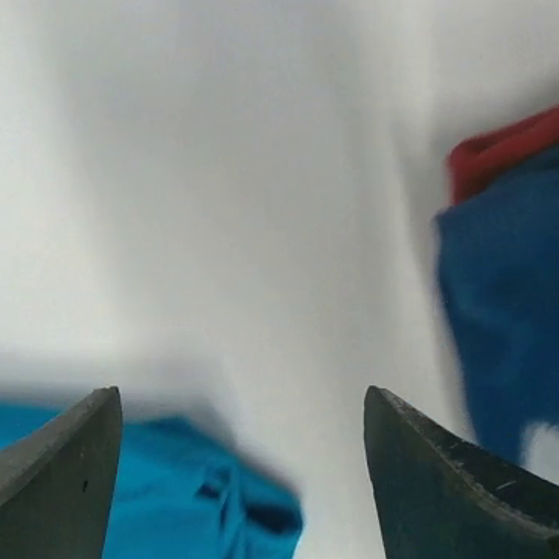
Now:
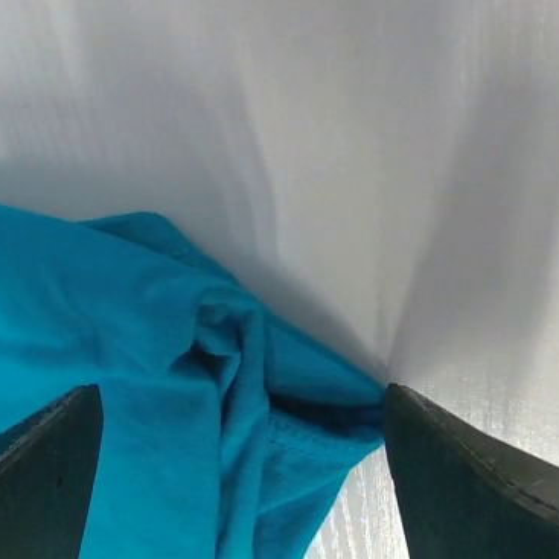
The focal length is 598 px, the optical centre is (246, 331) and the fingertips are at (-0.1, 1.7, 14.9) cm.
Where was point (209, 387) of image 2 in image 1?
[213, 506]
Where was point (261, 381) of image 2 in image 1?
[239, 500]
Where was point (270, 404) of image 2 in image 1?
[245, 513]
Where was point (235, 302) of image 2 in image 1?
[224, 460]
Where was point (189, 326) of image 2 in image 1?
[201, 473]
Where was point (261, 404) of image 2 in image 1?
[240, 513]
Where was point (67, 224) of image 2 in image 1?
[135, 425]
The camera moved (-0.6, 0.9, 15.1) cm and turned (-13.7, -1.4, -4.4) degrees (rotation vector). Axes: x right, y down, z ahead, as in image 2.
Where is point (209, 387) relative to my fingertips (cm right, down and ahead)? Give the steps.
Match in image 1: (213, 506)
Lens distortion: too large to triangulate
Depth by eye ≈ 14.7 cm
Right of the camera = (x - centre x) × depth / focal length = (209 - 246) × 14.7 / 598 = -0.9 cm
Down from the camera = (y - centre y) × depth / focal length = (387 - 331) × 14.7 / 598 = 1.4 cm
Offset = (right, down, depth) - fingertips = (-0.9, 1.4, 14.7) - (-0.1, 1.7, 14.9) = (-0.8, -0.3, -0.2) cm
Between the fingers? yes
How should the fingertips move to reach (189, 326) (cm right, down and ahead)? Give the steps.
Match in image 1: (201, 473)
Lens distortion: too large to triangulate
Depth by eye ≈ 14.0 cm
Right of the camera = (x - centre x) × depth / focal length = (189 - 246) × 14.0 / 598 = -1.3 cm
Down from the camera = (y - centre y) × depth / focal length = (326 - 331) × 14.0 / 598 = -0.1 cm
Offset = (right, down, depth) - fingertips = (-1.3, -0.1, 14.0) - (-0.1, 1.7, 14.9) = (-1.2, -1.8, -0.9) cm
Between the fingers? no
